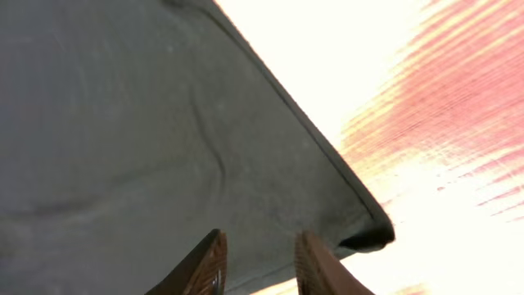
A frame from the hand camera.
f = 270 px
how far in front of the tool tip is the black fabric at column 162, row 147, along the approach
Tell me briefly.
16.7 cm from the fingertips.
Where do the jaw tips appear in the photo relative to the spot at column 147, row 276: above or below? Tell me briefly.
The jaw tips appear above the spot at column 147, row 276 in the photo.
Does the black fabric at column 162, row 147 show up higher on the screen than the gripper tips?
Yes.
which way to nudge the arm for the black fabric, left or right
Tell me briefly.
My answer: left.
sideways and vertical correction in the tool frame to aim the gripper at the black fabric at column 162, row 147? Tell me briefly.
You'd move 9.8 cm left and 3.9 cm down.
